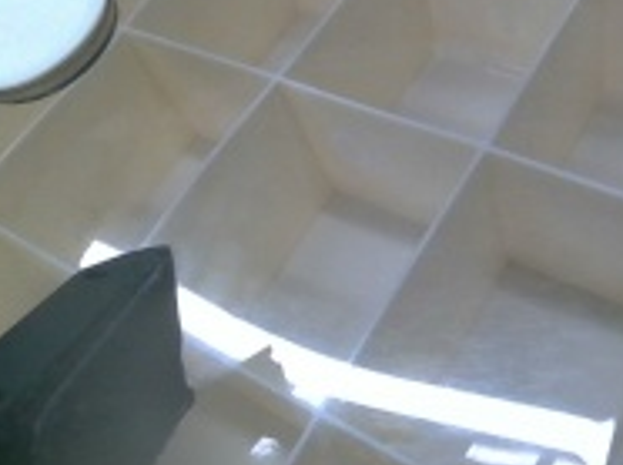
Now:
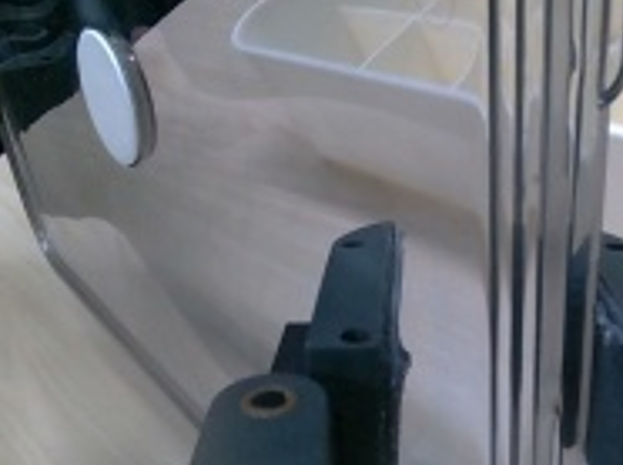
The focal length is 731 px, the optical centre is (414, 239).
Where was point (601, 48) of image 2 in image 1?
moved
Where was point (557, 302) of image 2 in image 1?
moved
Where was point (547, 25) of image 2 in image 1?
moved
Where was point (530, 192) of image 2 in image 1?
moved
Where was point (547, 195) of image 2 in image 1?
moved
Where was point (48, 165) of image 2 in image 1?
out of view
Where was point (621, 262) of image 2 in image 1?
on the gripper
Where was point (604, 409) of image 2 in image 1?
on the gripper
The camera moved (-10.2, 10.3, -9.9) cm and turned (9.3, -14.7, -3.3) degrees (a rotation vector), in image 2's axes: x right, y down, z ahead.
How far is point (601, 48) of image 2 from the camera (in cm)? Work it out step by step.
In image 1: it moved, so can't triangulate
Estimated depth ≈ 7.2 cm
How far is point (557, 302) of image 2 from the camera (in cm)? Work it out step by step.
In image 1: it moved, so can't triangulate
Estimated depth ≈ 7.9 cm
